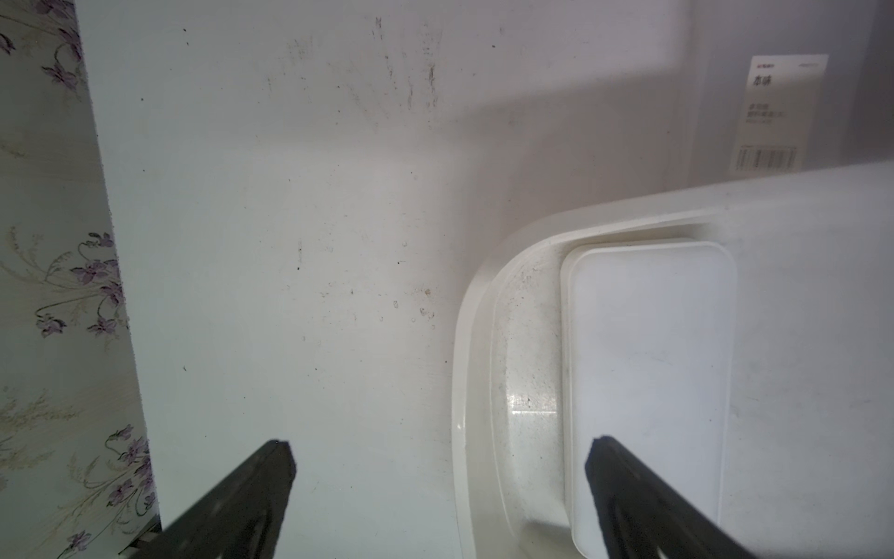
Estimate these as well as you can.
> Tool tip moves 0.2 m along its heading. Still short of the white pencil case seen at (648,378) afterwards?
no
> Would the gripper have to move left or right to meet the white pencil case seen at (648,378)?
right
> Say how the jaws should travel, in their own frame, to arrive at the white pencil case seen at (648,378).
right by 0.127 m; down by 0.052 m; forward by 0.084 m
